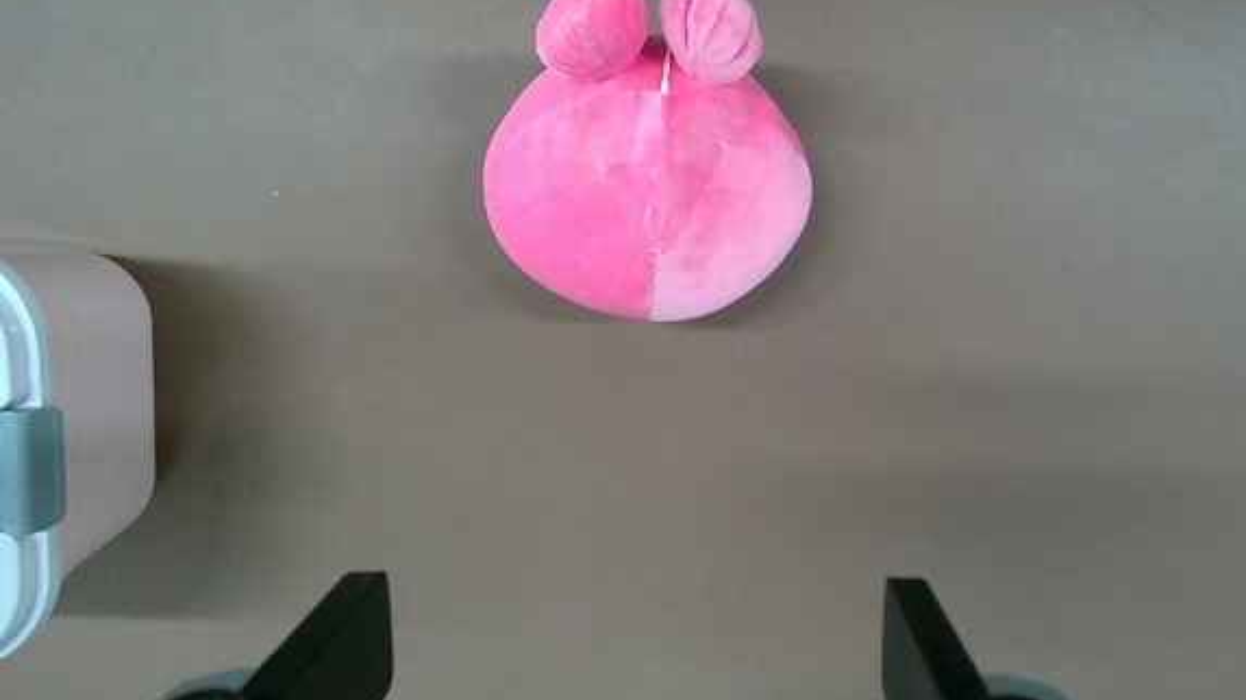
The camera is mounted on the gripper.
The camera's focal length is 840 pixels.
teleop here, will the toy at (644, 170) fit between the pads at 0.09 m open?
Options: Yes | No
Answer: No
